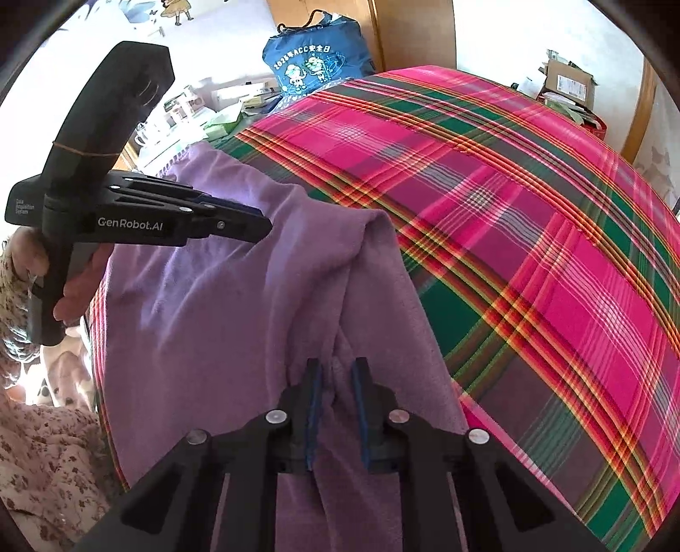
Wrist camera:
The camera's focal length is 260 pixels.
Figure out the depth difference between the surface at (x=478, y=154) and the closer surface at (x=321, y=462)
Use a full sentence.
Subtracting the depth of the surface at (x=321, y=462) from that of the surface at (x=478, y=154) gives 9.0 cm.

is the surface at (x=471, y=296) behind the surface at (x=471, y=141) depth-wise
No.

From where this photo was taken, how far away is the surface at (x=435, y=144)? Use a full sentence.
The distance from the camera to the surface at (x=435, y=144) is 20.8 cm.

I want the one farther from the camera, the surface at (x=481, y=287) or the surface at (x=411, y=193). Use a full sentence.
Between the surface at (x=411, y=193) and the surface at (x=481, y=287), the one that lies farther from the camera is the surface at (x=411, y=193).

